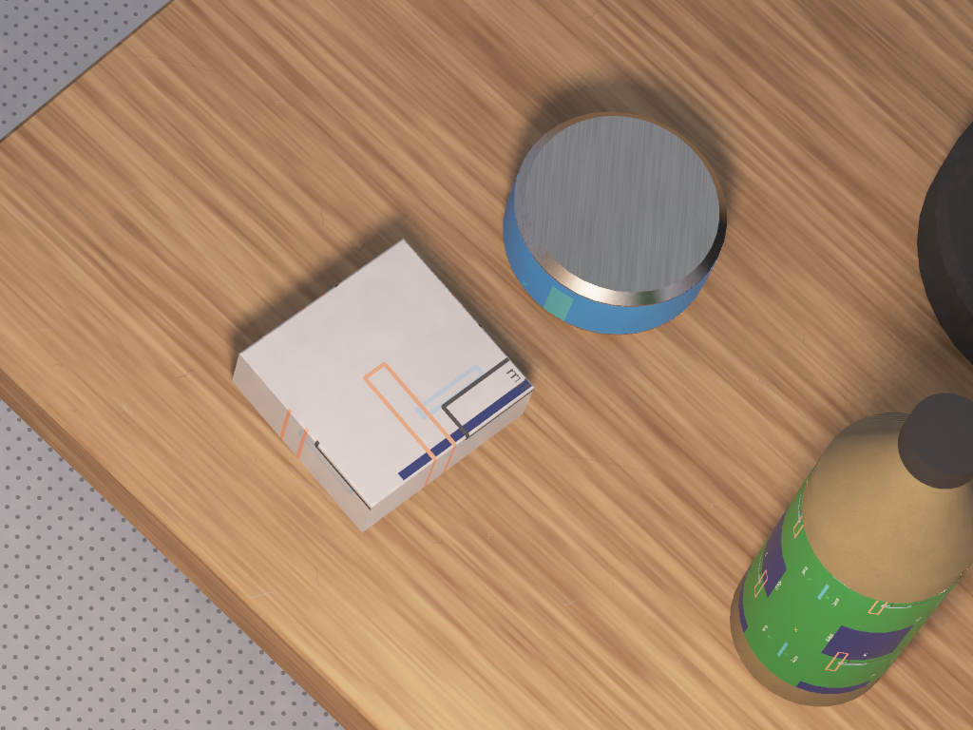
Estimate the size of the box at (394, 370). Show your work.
Physical size ≈ 8.6 cm
Opposite edges: (296, 456), (465, 310)
Size in the image = √((465 - 296)² + (456 - 310)²) = 223 px
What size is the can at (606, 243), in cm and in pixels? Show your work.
Physical size ≈ 8.8 cm
Opposite edges: (574, 325), (655, 120)
Size in the image = √((655 - 574)² + (325 - 120)²) = 220 px
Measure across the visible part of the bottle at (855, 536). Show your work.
Physical size ≈ 6.4 cm
Opposite edges: (795, 496), (945, 596)
Size in the image = √((945 - 795)² + (596 - 496)²) = 180 px
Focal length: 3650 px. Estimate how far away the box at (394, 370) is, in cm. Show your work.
Depth = focal length · physical size / size in the image = 3650 · 8.6 / 223 = 140.8 cm
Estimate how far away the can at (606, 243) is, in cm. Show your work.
Depth = focal length · physical size / size in the image = 3650 · 8.8 / 220 = 146.0 cm
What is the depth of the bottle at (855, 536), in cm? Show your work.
Depth = focal length · physical size / size in the image = 3650 · 6.4 / 180 = 129.8 cm
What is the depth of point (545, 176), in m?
1.426
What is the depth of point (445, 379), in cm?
139.1
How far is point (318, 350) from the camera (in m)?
1.387
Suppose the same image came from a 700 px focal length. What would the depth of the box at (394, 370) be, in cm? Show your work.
Depth = focal length · physical size / size in the image = 700 · 8.6 / 223 = 27.0 cm
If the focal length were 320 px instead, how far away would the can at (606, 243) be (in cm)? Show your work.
Depth = focal length · physical size / size in the image = 320 · 8.8 / 220 = 12.8 cm
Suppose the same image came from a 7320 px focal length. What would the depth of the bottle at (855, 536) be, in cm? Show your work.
Depth = focal length · physical size / size in the image = 7320 · 6.4 / 180 = 260.3 cm
